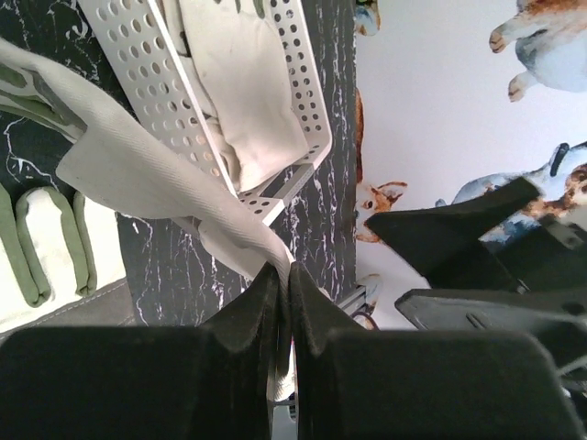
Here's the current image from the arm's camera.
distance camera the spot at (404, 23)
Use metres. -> 0.753 m
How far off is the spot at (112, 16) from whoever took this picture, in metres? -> 0.259 m
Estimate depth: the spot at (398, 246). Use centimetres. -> 25.6 cm
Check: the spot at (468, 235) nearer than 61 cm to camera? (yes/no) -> yes
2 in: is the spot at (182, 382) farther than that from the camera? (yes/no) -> no
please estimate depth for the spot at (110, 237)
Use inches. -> 11.6 in
